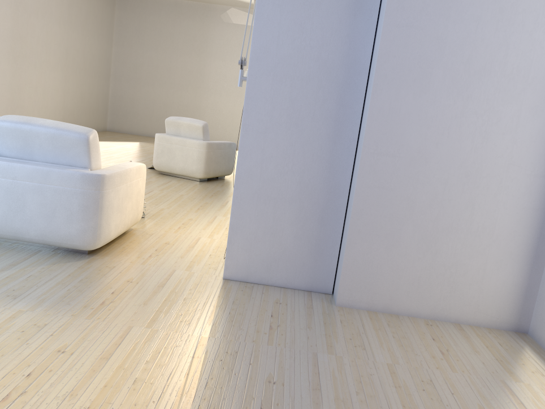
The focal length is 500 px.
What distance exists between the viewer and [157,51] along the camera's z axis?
1315cm

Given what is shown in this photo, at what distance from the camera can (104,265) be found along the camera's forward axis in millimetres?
3205

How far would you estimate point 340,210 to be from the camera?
314 centimetres

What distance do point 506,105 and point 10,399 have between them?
2752 mm

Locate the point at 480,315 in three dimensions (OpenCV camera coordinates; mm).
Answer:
(1254, 672, 3026)

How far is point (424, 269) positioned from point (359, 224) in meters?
0.48

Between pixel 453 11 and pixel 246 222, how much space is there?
1.69 metres

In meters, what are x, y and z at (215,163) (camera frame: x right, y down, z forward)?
(-0.81, -0.59, 7.19)

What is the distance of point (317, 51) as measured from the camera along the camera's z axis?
117 inches

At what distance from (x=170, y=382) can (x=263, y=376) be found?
40 centimetres

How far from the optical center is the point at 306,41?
297cm

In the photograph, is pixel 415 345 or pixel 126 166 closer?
pixel 415 345

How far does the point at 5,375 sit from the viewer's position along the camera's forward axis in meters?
1.88

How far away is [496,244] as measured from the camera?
9.66 feet

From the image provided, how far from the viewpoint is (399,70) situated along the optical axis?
9.18 feet

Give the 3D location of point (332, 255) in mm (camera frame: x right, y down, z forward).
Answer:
(380, 325, 3197)

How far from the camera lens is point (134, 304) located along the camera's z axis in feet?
8.77

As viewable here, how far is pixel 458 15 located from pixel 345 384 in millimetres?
2014

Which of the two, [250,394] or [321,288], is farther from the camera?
[321,288]

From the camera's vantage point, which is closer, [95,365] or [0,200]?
[95,365]

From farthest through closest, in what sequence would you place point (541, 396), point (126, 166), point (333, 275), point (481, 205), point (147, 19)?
point (147, 19)
point (126, 166)
point (333, 275)
point (481, 205)
point (541, 396)

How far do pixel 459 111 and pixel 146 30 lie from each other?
1183 centimetres

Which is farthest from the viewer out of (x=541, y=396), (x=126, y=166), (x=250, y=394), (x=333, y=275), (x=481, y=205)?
(x=126, y=166)
